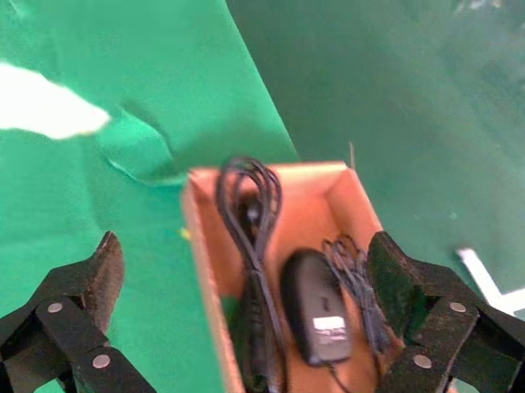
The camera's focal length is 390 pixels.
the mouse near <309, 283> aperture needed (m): 0.06
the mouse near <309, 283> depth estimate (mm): 368
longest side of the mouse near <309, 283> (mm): 108
